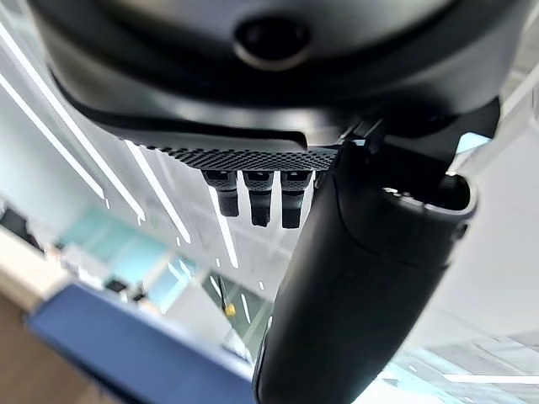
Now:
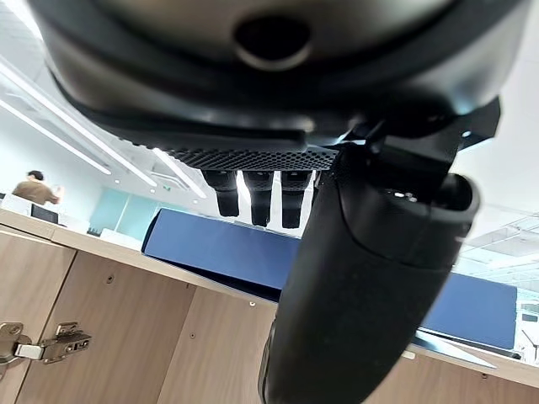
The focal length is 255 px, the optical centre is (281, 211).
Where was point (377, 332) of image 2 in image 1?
on the gripper
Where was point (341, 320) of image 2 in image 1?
on the gripper
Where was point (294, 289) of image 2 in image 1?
on the gripper
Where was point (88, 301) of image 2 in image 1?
out of view
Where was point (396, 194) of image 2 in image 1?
on the gripper
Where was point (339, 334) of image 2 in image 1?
on the gripper
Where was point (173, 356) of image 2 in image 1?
out of view
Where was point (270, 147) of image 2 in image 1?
on the gripper
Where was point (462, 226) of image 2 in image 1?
on the gripper
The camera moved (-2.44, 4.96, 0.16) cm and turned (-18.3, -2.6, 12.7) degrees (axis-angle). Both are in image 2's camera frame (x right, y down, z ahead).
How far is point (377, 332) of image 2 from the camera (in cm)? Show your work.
Match in image 1: it moves with the camera, so can't triangulate
Depth by eye ≈ 7.1 cm
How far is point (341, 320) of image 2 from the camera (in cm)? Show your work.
Match in image 1: it moves with the camera, so can't triangulate
Depth by eye ≈ 7.3 cm
